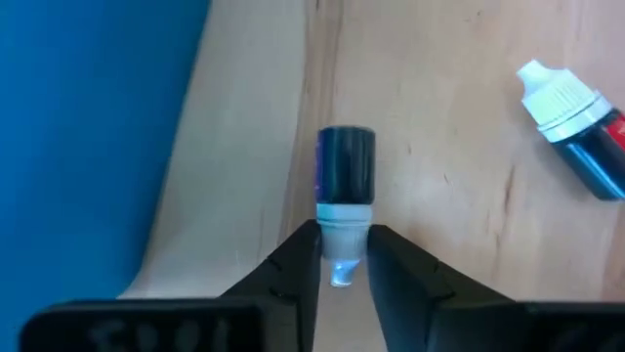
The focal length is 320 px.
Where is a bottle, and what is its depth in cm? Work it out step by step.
Location: (346, 142)
Edges: (342, 287), (346, 126)
Size in pixels = √((346 - 342)² + (287 - 126)²) = 161 px
Real size ≈ 4.9 cm
Depth = focal length · real size / size in pixels = 320 · 4.9 / 161 = 9.7 cm
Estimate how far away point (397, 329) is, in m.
0.078
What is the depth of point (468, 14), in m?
0.108
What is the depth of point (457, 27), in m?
0.108
